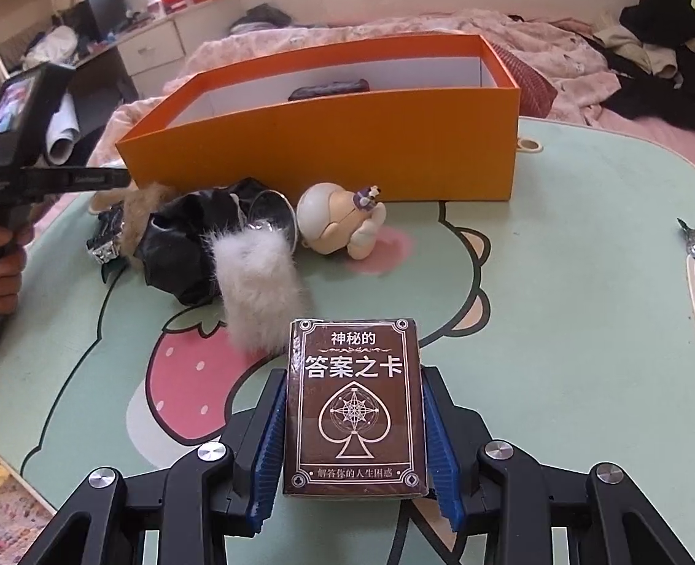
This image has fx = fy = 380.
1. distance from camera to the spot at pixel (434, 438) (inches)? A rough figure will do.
3
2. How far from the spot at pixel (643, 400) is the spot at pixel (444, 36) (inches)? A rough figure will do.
10
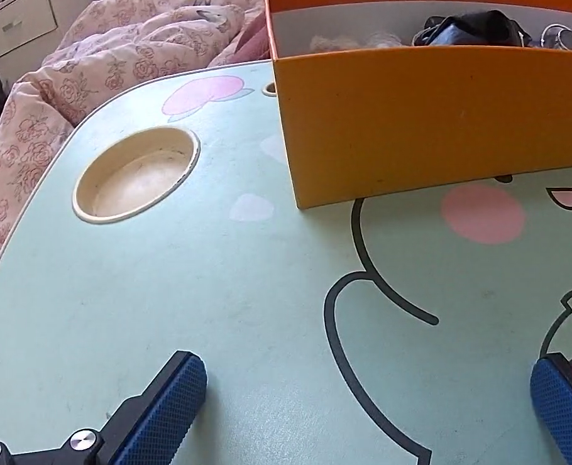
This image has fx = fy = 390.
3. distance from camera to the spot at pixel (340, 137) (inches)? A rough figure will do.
5
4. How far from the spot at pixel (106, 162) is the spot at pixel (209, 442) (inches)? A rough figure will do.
7
